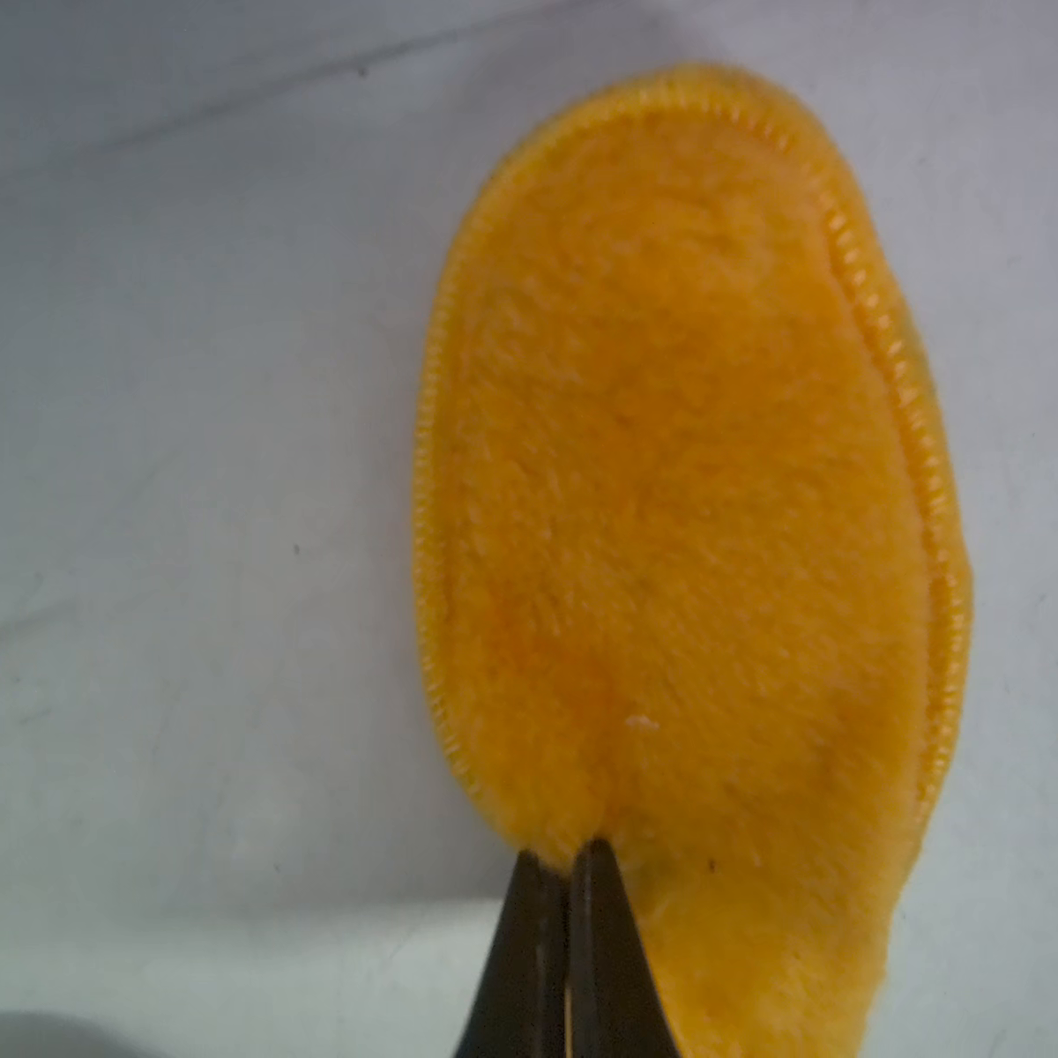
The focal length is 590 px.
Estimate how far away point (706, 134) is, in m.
0.077
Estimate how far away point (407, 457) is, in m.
0.086
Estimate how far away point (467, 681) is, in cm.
8.7
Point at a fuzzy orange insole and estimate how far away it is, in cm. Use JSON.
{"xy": [695, 567], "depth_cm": 8.8}
